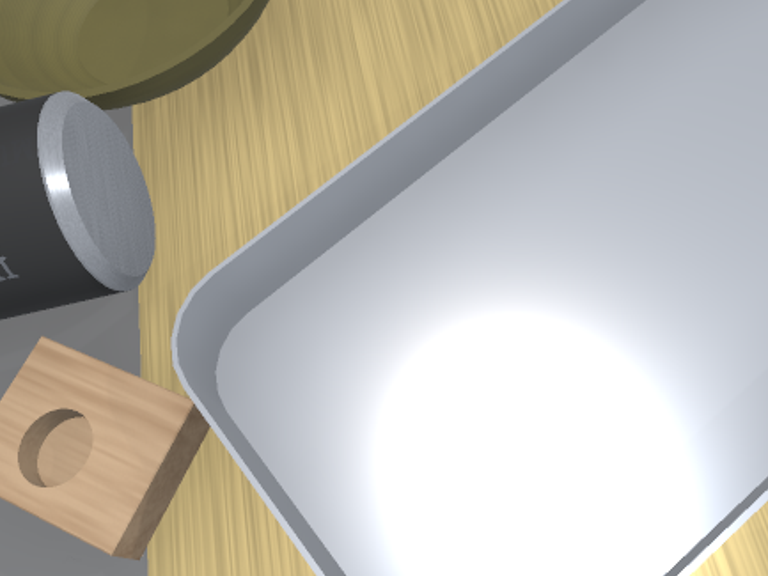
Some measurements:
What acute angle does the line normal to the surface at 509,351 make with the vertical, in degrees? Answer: 0 deg
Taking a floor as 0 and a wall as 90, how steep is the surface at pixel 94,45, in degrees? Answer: 0 deg
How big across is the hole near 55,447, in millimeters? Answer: 25 millimeters
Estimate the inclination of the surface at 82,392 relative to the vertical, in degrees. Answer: 90 deg
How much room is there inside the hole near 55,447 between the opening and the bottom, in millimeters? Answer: 10 millimeters
